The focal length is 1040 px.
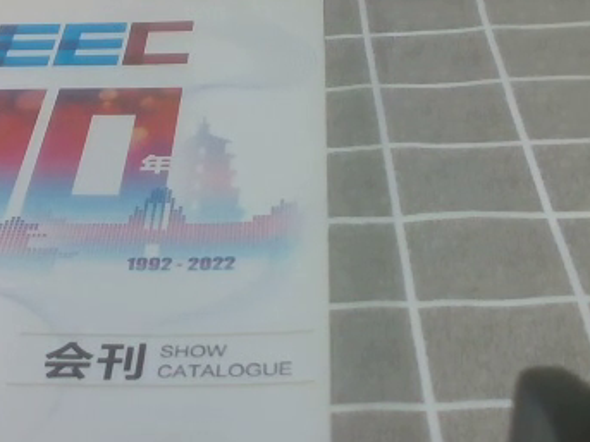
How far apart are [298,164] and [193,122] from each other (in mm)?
45

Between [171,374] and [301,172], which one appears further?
[301,172]

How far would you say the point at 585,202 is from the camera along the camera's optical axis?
35.3 centimetres

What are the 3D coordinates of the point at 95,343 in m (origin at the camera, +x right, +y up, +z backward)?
(-0.057, -0.035, -0.296)

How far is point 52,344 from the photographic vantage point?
0.295 meters

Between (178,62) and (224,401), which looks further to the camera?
(178,62)

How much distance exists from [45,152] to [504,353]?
6.76 inches

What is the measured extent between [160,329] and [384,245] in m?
0.081

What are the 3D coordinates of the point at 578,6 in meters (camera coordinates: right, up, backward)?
(0.117, 0.089, -0.450)

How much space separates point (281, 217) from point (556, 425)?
23.8 cm

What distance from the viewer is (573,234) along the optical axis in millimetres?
341

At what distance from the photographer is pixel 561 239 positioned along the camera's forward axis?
0.339m

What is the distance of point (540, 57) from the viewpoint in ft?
1.380

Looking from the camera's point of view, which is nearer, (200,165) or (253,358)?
(253,358)

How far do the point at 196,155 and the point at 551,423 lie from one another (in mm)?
268

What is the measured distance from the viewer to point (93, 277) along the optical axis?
31.6 centimetres

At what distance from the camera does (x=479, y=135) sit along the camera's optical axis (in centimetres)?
38.2

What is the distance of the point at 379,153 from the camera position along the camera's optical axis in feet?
1.228

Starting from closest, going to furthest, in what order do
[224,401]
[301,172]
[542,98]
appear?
[224,401]
[301,172]
[542,98]

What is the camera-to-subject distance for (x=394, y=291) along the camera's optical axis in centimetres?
32.2

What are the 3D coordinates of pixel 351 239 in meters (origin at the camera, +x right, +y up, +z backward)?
(0.018, -0.006, -0.340)

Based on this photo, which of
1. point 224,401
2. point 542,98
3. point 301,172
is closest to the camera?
point 224,401

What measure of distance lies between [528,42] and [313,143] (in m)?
0.114
